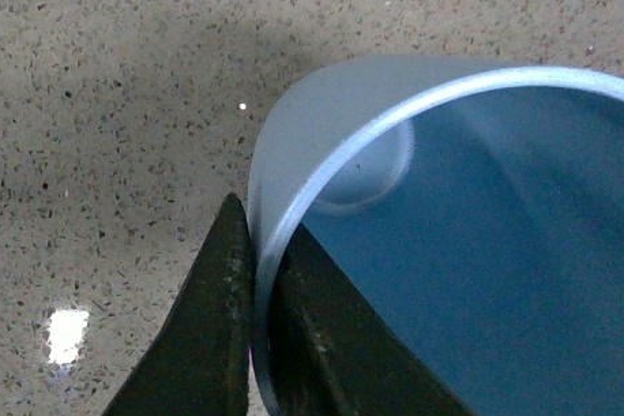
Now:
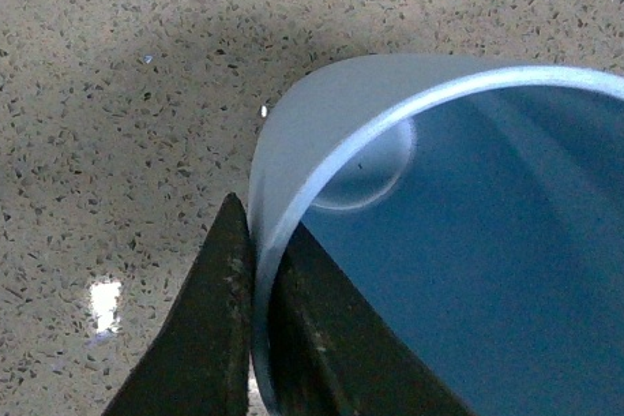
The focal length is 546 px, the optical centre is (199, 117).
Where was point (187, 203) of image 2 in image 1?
hidden
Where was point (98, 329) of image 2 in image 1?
hidden
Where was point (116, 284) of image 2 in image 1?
hidden
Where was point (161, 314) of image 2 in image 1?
hidden
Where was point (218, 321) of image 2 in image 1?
on the gripper
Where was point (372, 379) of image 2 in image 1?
on the gripper
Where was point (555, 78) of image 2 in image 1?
on the gripper
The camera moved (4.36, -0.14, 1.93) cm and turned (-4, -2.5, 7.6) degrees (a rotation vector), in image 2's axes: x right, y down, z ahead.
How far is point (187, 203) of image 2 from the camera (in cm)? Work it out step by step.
Match in image 1: hidden, so can't triangulate
Depth ~ 18.4 cm
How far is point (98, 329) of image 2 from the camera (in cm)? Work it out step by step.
Match in image 1: hidden, so can't triangulate
Depth ~ 18.0 cm
